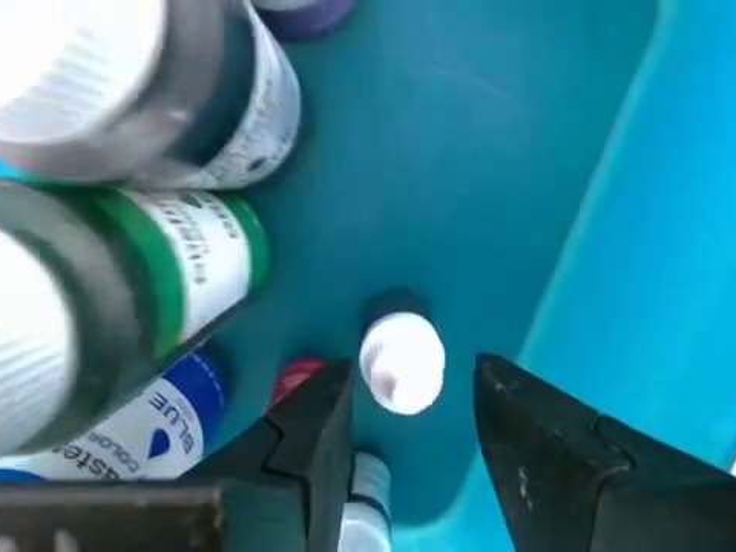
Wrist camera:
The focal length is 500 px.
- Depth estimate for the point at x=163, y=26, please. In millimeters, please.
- Approx. 60 mm
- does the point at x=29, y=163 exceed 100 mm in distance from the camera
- No
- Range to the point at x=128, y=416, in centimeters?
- Approx. 10.2 cm
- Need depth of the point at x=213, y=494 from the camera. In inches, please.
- Approx. 1.4 in
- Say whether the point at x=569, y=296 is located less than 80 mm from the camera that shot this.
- No
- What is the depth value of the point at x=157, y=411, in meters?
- Approx. 0.108 m
